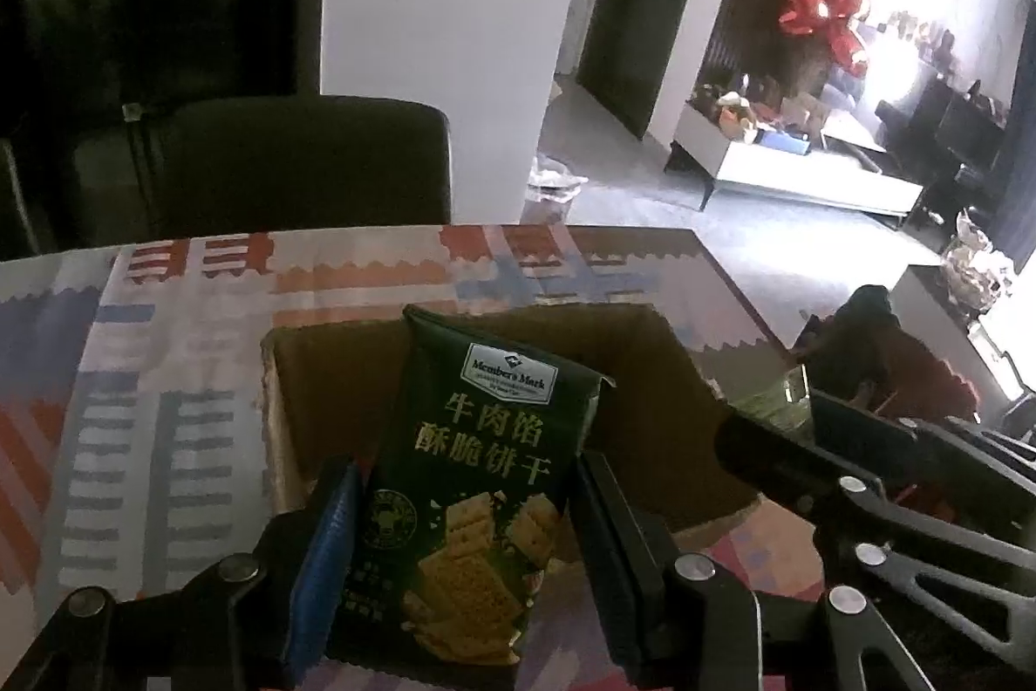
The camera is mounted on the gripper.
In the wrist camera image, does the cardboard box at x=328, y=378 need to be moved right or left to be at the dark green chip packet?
Right.
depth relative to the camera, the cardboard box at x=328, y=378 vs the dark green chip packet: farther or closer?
Farther.
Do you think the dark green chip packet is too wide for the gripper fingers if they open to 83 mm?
No.
